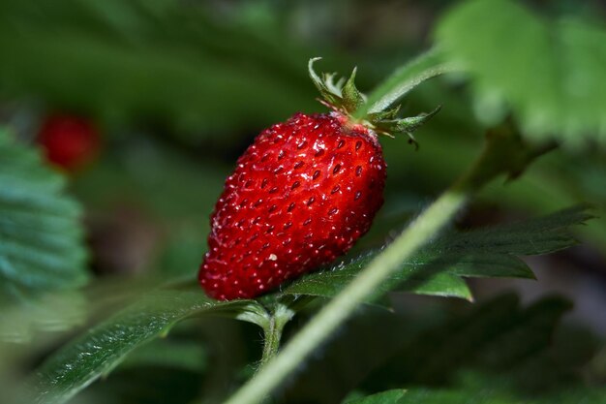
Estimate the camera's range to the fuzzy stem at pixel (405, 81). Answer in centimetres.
8.6 centimeters.
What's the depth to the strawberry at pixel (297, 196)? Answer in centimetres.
9.6 centimeters.
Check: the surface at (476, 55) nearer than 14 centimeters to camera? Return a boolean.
True
